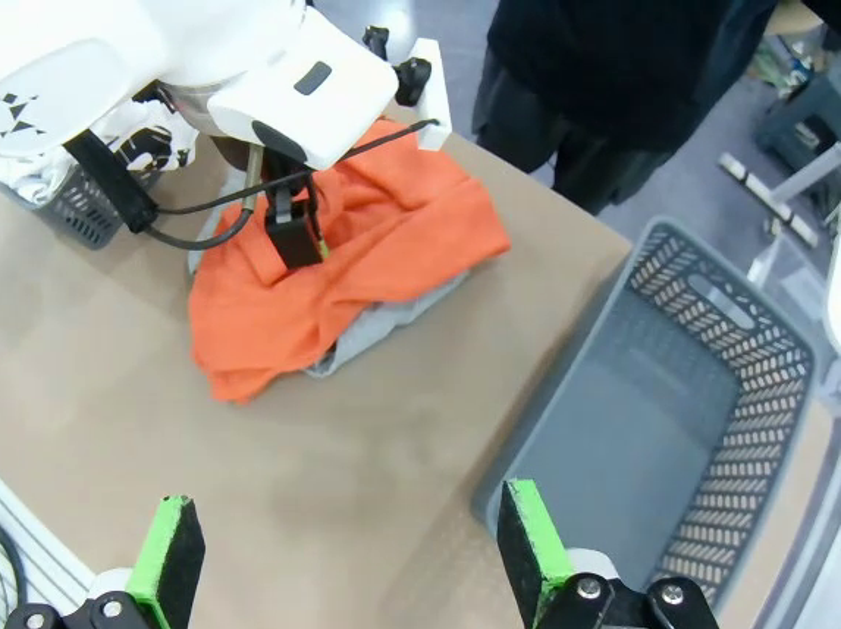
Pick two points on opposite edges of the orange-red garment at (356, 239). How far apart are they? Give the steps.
True size ≈ 28.2 cm
Opposite edges: (194, 335), (467, 174)
Size in the image = √((467 - 194)² + (335 - 174)²) = 317 px
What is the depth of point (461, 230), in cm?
43.4
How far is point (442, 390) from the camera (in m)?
0.491
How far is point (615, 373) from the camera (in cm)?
49.1
